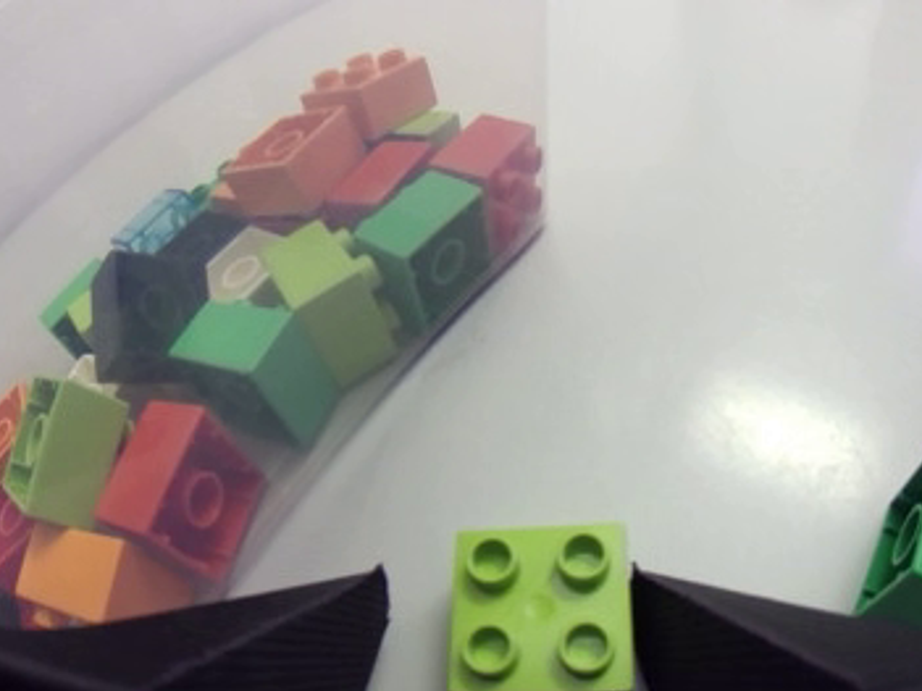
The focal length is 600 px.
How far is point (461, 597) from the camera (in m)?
0.102
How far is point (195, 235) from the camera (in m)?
0.082
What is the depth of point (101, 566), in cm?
9.0
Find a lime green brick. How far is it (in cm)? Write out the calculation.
Pixel: (542, 613)
Edges: (450, 612), (629, 612)
Size in pixels = 629 − 450 = 179 px
True size ≈ 3.1 cm
Depth = focal length × true size / size in pixels = 600 × 3.1 / 179 = 10.4 cm
